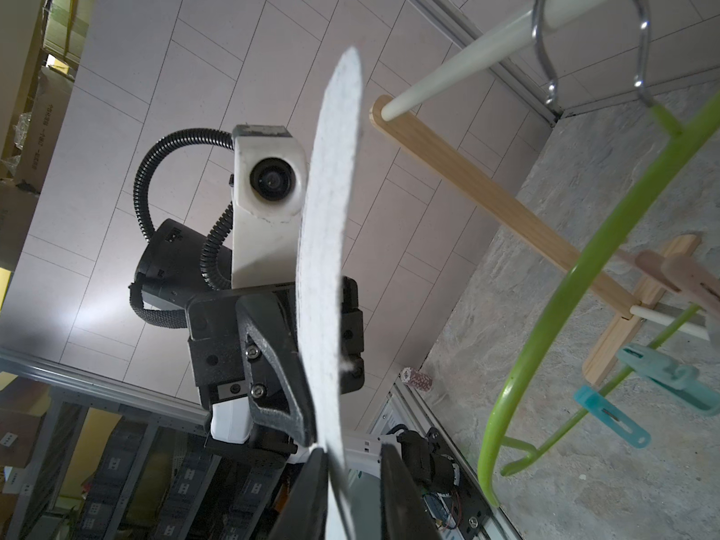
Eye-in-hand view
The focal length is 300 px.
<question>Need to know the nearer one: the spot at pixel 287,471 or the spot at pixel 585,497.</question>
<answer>spot at pixel 585,497</answer>
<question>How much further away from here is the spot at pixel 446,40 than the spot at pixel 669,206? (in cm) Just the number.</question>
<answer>23.5</answer>
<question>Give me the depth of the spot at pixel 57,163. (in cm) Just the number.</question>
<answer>60.4</answer>
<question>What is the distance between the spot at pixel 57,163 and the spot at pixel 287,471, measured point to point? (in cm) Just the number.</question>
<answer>149.7</answer>
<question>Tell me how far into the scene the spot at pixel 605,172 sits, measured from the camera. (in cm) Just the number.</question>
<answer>59.3</answer>
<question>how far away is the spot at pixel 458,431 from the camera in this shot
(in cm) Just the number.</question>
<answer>63.6</answer>
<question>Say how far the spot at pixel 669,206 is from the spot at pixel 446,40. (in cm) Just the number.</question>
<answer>53.1</answer>
